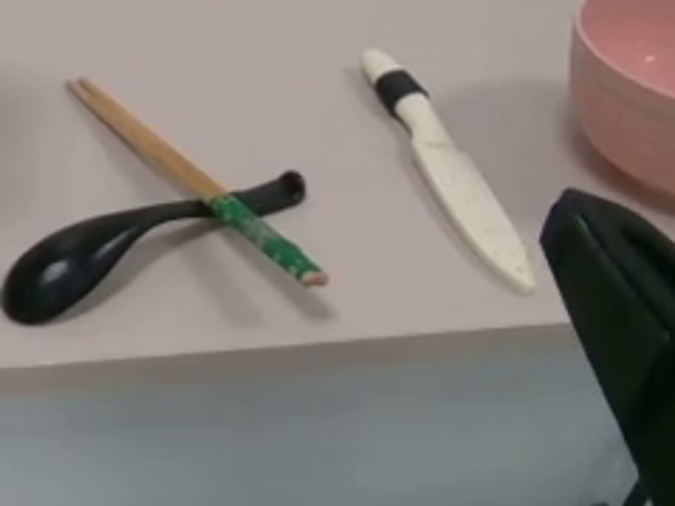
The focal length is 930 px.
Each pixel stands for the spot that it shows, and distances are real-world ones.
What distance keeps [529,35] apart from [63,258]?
0.38m

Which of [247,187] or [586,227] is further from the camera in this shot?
[247,187]

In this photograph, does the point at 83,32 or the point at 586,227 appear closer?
the point at 586,227

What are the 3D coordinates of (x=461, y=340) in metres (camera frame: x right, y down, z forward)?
(0.051, 0.038, 0.418)

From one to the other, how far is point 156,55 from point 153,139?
0.12m

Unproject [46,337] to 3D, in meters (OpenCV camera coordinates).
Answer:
(-0.122, 0.035, 0.377)

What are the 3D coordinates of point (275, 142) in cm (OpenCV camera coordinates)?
(-3.5, -6.0, 51.1)

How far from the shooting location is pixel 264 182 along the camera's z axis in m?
0.47

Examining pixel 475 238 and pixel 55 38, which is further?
pixel 55 38

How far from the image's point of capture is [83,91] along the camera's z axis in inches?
20.60

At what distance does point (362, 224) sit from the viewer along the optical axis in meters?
0.47

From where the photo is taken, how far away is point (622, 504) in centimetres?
56.4

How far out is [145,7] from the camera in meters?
0.63

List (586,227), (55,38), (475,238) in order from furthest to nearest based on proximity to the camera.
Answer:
1. (55,38)
2. (475,238)
3. (586,227)

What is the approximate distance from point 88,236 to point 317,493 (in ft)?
0.63

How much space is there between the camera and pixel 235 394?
418 millimetres

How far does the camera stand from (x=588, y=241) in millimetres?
127

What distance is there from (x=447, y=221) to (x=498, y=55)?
0.607 ft

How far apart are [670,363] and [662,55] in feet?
1.59

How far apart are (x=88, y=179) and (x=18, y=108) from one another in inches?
3.33

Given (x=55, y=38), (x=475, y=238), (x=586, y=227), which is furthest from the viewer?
(x=55, y=38)

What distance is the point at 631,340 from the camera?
11.6 cm

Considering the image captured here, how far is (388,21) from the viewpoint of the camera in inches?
25.32
